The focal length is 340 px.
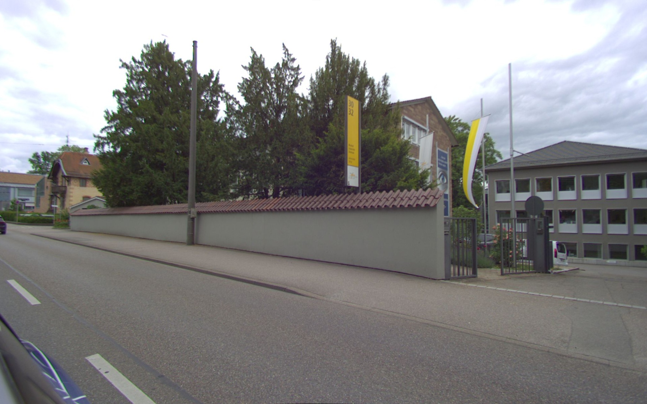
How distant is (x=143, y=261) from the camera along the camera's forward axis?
440 inches

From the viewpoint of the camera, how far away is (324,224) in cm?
1019

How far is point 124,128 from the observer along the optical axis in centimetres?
2274

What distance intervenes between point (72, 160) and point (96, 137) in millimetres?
39389

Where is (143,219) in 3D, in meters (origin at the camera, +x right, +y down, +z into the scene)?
(-10.16, 1.06, 19.51)

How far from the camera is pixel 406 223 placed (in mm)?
8406

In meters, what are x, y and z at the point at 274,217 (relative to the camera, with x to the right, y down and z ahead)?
(-1.55, 0.58, 11.76)

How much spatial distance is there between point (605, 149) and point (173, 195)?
43.2 metres

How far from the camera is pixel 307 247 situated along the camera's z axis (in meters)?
10.6

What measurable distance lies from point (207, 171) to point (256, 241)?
11146 millimetres

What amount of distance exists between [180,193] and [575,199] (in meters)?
39.5

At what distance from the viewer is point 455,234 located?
880 cm

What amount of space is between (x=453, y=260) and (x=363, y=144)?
458 centimetres

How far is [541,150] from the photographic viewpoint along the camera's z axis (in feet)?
138

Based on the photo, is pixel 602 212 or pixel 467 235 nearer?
pixel 467 235

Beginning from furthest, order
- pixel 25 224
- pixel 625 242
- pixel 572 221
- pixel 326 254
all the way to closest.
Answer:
pixel 25 224 > pixel 572 221 > pixel 625 242 > pixel 326 254

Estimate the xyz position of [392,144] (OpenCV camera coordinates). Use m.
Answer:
(2.36, -1.76, 10.79)

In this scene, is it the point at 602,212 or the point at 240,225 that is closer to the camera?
the point at 240,225

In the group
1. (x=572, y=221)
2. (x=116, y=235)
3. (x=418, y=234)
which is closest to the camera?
(x=418, y=234)

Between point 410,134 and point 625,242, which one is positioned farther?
point 625,242

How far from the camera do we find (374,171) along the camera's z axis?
10594 mm

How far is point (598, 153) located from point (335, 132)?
121 ft

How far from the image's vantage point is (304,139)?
12.5 m
